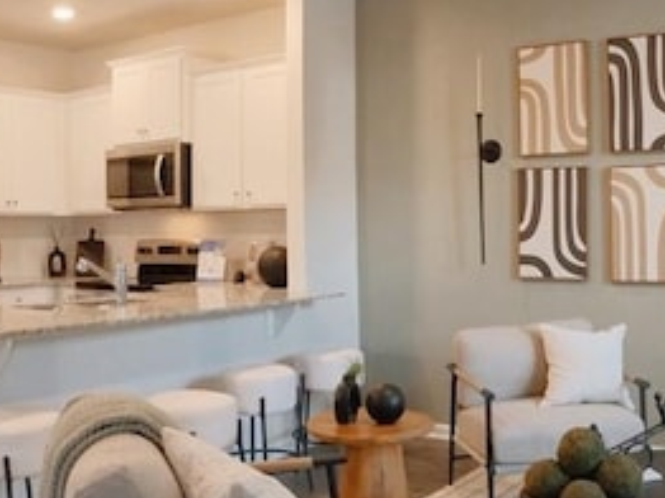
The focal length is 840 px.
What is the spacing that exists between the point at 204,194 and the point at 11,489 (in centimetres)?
285

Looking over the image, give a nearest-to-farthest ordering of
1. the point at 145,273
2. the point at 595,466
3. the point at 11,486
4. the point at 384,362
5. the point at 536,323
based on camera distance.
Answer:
the point at 595,466
the point at 11,486
the point at 536,323
the point at 384,362
the point at 145,273

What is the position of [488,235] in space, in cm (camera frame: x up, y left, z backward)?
(9, -94, -493)

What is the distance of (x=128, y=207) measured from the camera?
629cm

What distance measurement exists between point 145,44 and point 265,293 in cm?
280

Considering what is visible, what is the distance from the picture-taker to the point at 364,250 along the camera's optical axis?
17.7ft

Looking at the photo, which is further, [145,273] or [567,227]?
[145,273]

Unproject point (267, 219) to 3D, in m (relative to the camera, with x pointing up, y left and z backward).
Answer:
(0.21, 0.43, -6.06)

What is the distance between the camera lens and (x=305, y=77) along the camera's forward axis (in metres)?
5.04

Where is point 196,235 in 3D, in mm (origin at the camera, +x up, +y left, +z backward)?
(109, 982, -6501)

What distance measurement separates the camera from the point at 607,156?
4502 mm

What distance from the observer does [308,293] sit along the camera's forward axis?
5.00 m

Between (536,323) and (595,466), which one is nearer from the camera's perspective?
(595,466)

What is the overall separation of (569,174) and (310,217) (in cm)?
155

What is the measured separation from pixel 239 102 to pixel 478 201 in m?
1.79

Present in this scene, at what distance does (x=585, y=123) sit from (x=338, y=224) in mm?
1638

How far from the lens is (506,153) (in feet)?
15.9

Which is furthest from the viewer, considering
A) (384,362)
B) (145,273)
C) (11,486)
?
(145,273)

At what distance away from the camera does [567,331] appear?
3.94 m

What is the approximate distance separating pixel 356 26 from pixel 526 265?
1899 millimetres

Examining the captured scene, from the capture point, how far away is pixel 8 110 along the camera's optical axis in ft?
22.4

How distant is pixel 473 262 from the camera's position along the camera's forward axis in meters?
4.98

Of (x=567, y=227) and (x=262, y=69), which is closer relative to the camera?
(x=567, y=227)
